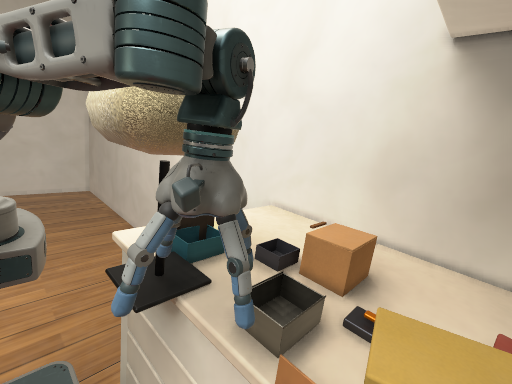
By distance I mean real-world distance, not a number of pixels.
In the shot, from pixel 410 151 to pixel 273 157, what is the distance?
64.3cm

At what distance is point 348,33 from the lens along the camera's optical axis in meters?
1.048

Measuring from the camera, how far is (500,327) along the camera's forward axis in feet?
1.929

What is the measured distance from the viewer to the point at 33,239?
22.28 inches

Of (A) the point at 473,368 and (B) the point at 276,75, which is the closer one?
(A) the point at 473,368

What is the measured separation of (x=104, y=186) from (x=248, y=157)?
271.8 centimetres

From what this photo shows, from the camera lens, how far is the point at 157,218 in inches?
10.86

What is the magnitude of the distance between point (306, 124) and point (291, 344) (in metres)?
0.980

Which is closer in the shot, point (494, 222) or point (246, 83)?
point (246, 83)

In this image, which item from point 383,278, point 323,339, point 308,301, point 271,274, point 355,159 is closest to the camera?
point 323,339

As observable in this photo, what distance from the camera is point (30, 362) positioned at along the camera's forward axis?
1.167m

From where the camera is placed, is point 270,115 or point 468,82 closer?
point 468,82

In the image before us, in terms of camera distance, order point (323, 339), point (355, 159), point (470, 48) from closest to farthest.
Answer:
point (323, 339)
point (470, 48)
point (355, 159)

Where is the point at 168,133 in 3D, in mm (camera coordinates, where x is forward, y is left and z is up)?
(409, 140, 94)

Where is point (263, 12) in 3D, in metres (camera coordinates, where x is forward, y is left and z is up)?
(1.343, -0.040, 0.946)

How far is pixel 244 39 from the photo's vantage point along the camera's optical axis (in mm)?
265

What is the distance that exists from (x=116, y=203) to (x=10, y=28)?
3.245 m

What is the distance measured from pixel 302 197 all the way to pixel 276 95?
54.6 centimetres

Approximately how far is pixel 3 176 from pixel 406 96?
4.307m

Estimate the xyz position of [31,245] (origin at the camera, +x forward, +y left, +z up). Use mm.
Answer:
(541, 476, -113)

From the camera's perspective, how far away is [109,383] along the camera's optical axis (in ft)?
3.677

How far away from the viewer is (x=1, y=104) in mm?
267

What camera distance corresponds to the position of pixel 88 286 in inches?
68.18
